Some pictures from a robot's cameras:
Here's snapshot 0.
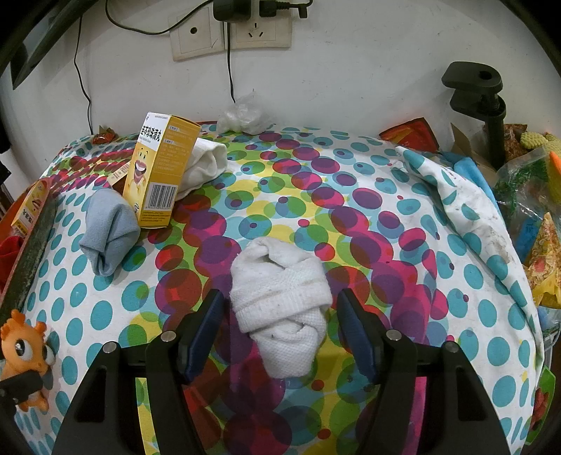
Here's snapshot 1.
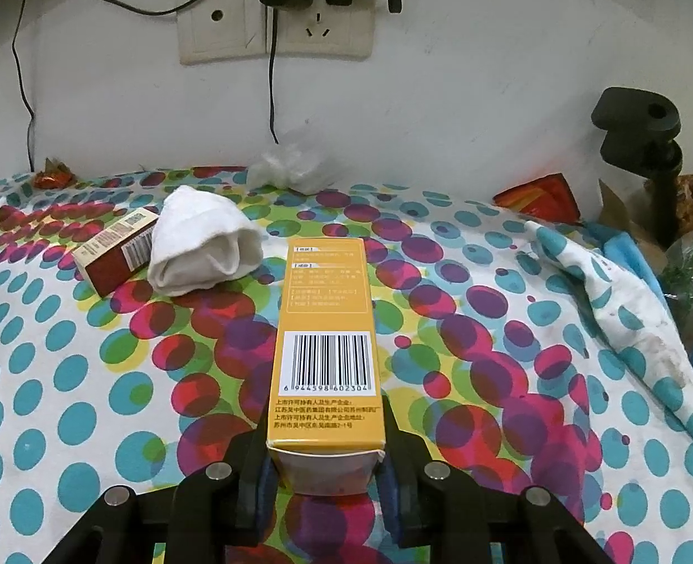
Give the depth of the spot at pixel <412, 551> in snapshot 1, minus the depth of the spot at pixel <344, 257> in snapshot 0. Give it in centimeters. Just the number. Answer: -4.8
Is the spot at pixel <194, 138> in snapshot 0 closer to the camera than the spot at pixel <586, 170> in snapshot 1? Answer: Yes
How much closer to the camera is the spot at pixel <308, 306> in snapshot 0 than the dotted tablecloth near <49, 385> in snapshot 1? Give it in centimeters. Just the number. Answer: 3.7
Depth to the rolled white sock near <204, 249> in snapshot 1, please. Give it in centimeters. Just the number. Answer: 16.9
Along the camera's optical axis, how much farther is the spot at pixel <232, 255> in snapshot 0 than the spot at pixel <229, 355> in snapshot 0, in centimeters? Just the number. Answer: 4.2
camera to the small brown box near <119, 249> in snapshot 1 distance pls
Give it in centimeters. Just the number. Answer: 17.7
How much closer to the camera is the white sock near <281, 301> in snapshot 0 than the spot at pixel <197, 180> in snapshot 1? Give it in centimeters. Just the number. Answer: 20.7
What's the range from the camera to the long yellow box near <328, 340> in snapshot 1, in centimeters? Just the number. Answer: 9.9
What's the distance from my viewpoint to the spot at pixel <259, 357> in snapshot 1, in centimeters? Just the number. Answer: 15.8
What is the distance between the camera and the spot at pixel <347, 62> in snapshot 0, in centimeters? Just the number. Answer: 19.1
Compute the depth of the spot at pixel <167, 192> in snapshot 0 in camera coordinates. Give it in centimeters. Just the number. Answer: 14.4
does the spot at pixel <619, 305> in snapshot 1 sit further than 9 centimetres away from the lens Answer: Yes
